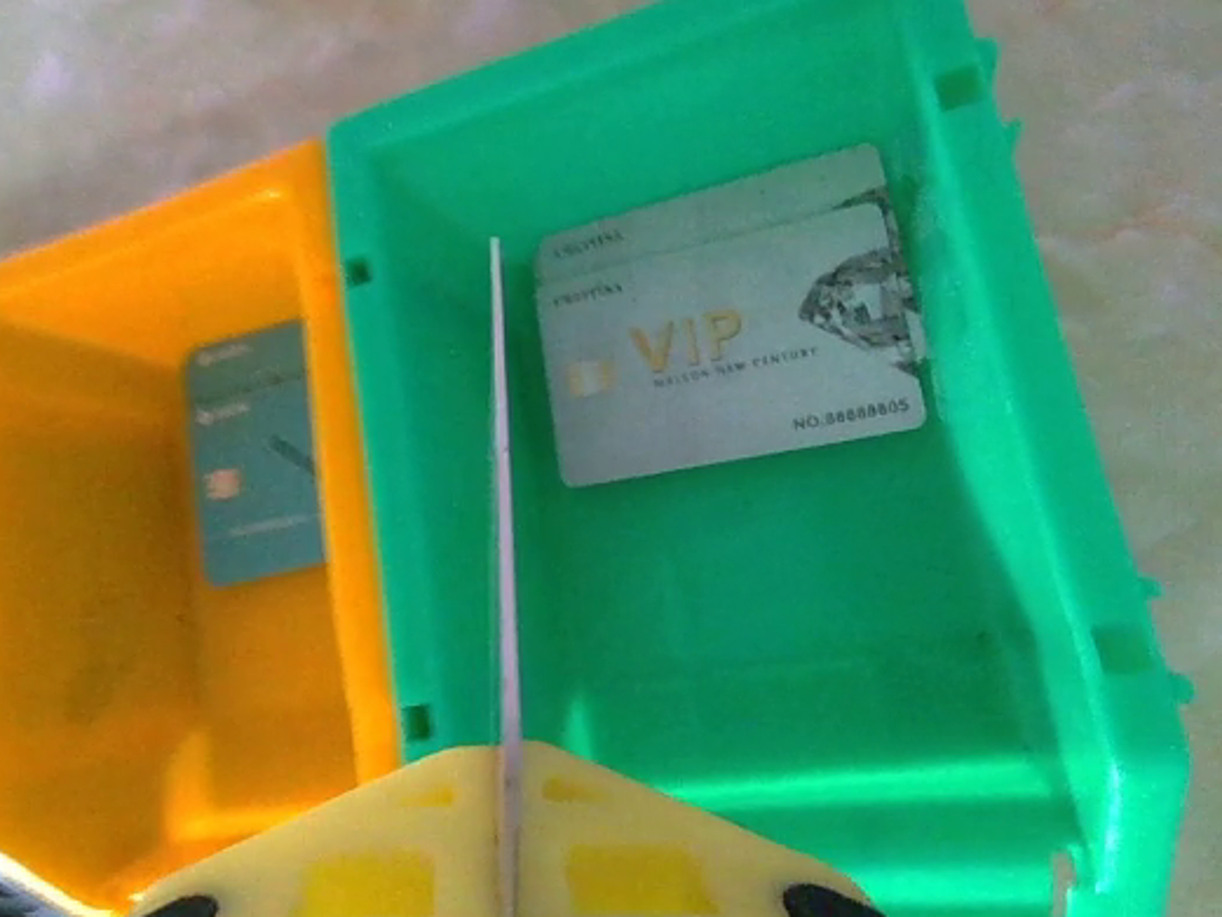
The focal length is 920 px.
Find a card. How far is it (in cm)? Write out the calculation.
Location: (761, 343)
Edges: (549, 379), (915, 310)
Apparent size = √((915 − 549)² + (379 − 310)²) = 372 px
True size ≈ 8.7 cm
Distance = focal length × true size / apparent size = 920 × 8.7 / 372 = 21.5 cm
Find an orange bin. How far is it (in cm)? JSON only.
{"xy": [144, 714], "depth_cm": 25.6}
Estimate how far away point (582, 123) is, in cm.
18.4
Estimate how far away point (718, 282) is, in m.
0.22
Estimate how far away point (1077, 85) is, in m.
0.21
